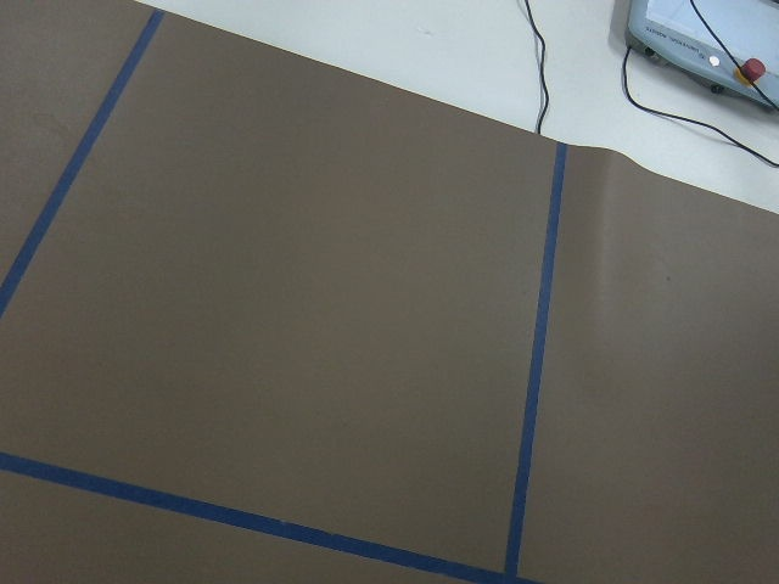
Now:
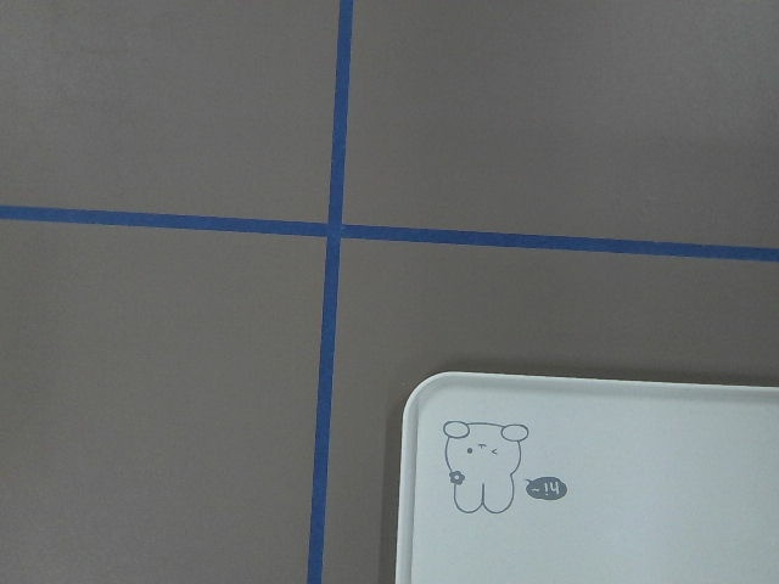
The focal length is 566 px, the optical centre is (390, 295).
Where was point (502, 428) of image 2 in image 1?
out of view
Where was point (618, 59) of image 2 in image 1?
[283, 326]
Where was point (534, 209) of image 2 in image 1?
[150, 460]
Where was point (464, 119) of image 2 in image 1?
[108, 351]
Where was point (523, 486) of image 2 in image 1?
out of view
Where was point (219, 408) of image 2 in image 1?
out of view
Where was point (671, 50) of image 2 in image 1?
[336, 329]
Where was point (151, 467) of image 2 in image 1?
out of view
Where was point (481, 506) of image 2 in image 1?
out of view
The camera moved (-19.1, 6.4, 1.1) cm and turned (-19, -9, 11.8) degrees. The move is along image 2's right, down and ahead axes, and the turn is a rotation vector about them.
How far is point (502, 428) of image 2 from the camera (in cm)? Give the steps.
In image 1: out of view, so can't triangulate
Depth by eye ~ 39.9 cm
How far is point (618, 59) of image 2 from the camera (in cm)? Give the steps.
In image 1: (283, 326)
Lens distortion: small
Corrected for the turn = (283, 326) rotated by (19, 9, -11.8) degrees = (360, 149)
Shift in x = 360 - 618 = -258 px
Pixels from centre = 360 - 390 = -30 px
Depth = (focal length * move right - pixels from centre * move ahead) / shift = (566 * (-19.1) - (-30) * 1.1) / (-258) = (-10810.6 - (-33)) / (-258) = -10777.6 / (-258) = 41.8 cm
